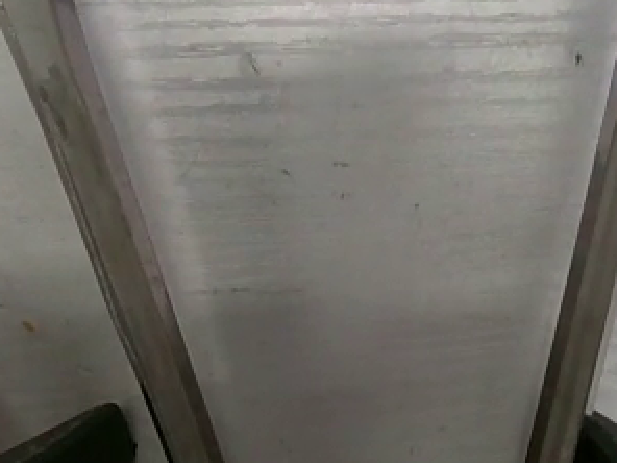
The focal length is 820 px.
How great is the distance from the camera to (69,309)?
14.8cm

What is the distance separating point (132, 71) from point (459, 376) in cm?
7.7

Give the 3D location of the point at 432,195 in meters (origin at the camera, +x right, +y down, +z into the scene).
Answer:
(0.021, -0.006, 0.141)

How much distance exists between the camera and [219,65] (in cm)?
14.0

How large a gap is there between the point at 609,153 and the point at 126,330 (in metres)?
0.090

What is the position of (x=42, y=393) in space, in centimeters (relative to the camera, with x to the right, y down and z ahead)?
(-4.8, 3.0, 15.0)

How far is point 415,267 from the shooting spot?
0.470 feet

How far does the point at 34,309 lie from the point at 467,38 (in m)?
0.088

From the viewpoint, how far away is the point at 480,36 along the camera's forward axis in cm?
13.7

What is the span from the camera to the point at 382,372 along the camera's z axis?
0.146 m

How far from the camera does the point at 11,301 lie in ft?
0.485

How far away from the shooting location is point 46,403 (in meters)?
0.150

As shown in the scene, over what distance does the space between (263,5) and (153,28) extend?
1.8 cm

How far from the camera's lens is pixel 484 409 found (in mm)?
146

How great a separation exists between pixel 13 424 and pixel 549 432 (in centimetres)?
9.9

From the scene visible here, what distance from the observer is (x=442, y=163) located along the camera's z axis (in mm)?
141

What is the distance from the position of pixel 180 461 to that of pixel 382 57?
8.1cm

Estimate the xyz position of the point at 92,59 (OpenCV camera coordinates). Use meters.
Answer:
(-0.035, -0.028, 0.141)
